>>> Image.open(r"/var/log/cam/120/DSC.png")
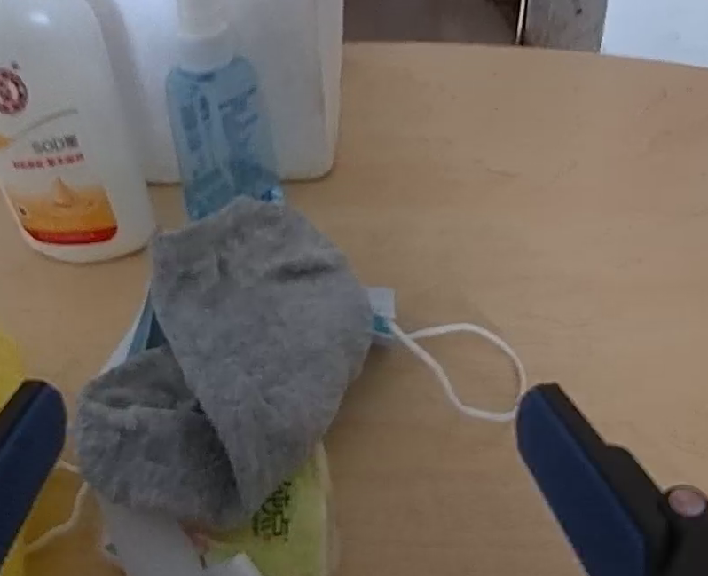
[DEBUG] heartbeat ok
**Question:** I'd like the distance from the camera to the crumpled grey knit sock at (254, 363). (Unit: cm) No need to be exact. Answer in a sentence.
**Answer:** The crumpled grey knit sock at (254, 363) sits 16 cm from the camera.

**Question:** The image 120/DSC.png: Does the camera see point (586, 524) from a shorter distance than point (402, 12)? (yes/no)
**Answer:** Yes

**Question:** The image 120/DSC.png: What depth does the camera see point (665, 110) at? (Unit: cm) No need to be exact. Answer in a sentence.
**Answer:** In camera coordinates, point (665, 110) has a depth of 36 cm.

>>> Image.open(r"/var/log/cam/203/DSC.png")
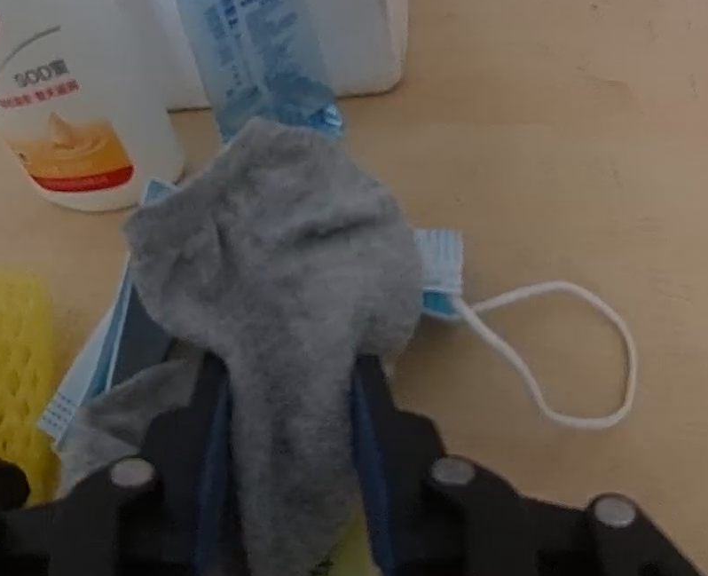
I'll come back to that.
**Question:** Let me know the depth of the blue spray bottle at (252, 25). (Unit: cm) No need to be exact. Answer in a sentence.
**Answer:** The z-distance from the camera to the blue spray bottle at (252, 25) is 16 cm.

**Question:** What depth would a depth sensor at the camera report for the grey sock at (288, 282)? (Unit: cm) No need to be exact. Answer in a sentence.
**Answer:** The distance between the camera and the grey sock at (288, 282) comes out to 12 cm.

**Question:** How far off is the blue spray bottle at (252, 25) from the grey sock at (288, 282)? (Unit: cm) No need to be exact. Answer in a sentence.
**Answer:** The Euclidean distance from the grey sock at (288, 282) to the blue spray bottle at (252, 25) measures 9 cm.

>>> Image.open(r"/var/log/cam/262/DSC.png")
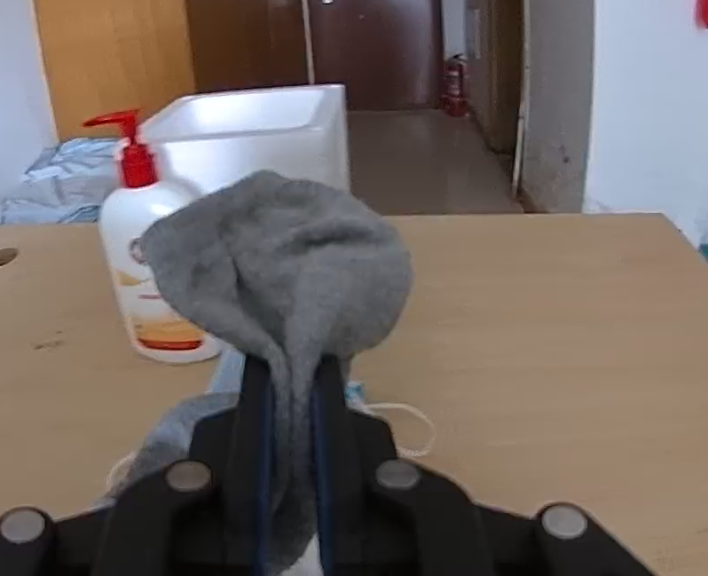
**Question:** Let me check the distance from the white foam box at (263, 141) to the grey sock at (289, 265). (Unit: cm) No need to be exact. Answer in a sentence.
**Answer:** The distance separating the white foam box at (263, 141) and the grey sock at (289, 265) is roughly 27 cm.

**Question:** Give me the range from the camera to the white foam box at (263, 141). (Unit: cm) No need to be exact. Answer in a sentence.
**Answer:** The scene depth at the white foam box at (263, 141) is 38 cm.

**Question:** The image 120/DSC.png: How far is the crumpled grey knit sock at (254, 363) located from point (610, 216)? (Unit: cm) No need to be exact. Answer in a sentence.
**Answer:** The segment joining the crumpled grey knit sock at (254, 363) and point (610, 216) has a length of 21 cm.

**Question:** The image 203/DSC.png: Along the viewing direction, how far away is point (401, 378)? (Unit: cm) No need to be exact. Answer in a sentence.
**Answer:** Point (401, 378) lies at roughly 15 cm from the camera.

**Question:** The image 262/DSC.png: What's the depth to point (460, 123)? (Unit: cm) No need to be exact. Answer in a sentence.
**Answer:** The camera is separated from point (460, 123) by 366 cm.

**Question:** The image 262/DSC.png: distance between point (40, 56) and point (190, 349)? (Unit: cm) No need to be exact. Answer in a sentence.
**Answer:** The real-world distance between point (40, 56) and point (190, 349) is approximately 174 cm.

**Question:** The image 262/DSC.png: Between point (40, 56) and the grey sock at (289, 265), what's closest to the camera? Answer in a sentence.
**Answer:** For point (40, 56) versus the grey sock at (289, 265), closer to the camera is the grey sock at (289, 265).

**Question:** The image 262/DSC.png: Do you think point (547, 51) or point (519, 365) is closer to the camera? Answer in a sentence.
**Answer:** Between point (547, 51) and point (519, 365), the one closer to the camera is point (519, 365).

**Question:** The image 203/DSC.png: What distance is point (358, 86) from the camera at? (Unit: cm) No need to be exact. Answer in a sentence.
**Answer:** Judging by eye, point (358, 86) is 22 cm from the camera.

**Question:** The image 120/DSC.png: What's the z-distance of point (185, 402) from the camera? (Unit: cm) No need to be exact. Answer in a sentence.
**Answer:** The distance between the lens and point (185, 402) is 15 cm.

